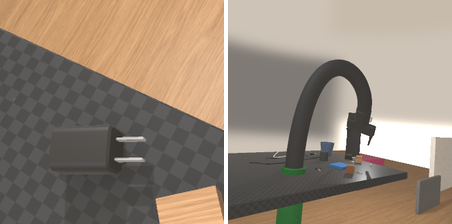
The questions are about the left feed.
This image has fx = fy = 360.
Between the surface at <1, 78> and the plug at <89, 149>, which is at greater depth?
1) the plug at <89, 149> 2) the surface at <1, 78>
2

Between the surface at <168, 132> and the surface at <32, 44>, which is at greater depth?
1) the surface at <168, 132> 2) the surface at <32, 44>
2

Between the surface at <29, 206> and the surface at <149, 75>, which is at greater depth?
1) the surface at <29, 206> 2) the surface at <149, 75>
2

